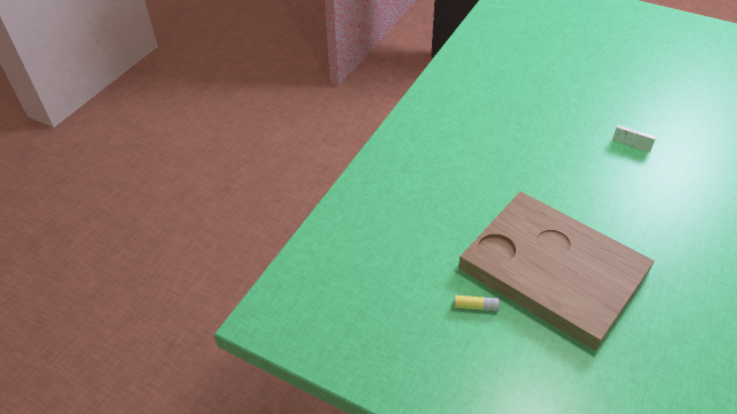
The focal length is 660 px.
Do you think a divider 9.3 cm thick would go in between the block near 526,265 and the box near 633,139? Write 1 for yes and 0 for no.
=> 1
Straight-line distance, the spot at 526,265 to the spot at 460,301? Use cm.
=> 9.3
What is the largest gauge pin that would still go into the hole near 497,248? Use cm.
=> 4.5
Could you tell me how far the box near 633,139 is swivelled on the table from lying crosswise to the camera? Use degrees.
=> 29
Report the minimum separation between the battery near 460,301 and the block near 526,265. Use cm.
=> 1.4
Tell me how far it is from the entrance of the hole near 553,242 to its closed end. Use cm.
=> 0.3
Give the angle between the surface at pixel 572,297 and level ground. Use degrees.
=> 0
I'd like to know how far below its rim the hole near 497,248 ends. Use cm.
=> 0.7
